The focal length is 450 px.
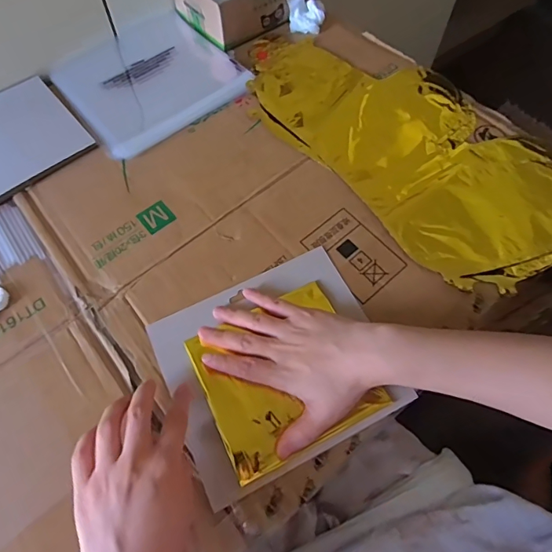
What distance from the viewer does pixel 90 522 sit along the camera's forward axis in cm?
31.5

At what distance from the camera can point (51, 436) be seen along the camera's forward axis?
0.386 metres

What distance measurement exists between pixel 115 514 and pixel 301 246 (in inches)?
10.98

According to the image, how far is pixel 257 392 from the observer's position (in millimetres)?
401

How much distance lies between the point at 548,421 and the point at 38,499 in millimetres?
408

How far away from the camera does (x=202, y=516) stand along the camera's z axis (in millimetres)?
374

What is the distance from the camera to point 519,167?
0.514 meters

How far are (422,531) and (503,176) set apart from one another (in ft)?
1.252

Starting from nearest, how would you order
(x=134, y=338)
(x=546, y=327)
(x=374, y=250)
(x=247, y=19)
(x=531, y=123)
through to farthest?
(x=134, y=338)
(x=374, y=250)
(x=247, y=19)
(x=546, y=327)
(x=531, y=123)

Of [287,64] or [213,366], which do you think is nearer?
[213,366]

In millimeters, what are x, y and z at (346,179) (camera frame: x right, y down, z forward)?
(80, -111, 505)

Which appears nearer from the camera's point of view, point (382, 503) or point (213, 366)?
point (213, 366)

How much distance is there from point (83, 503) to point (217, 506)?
0.104 metres

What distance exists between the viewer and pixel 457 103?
559mm

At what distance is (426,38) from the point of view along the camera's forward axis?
1.268 m

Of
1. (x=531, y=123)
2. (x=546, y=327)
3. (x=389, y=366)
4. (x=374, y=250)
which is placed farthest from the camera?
(x=531, y=123)

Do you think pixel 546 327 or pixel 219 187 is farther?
pixel 546 327

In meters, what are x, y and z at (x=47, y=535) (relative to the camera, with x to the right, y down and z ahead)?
(-0.176, 0.196, 0.360)

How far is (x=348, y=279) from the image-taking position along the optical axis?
0.457 metres

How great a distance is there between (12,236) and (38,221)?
0.030 m

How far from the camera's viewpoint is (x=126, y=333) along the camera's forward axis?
16.73 inches

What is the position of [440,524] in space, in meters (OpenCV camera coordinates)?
(0.162, 0.243, 0.489)

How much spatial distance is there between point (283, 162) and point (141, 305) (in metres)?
0.226
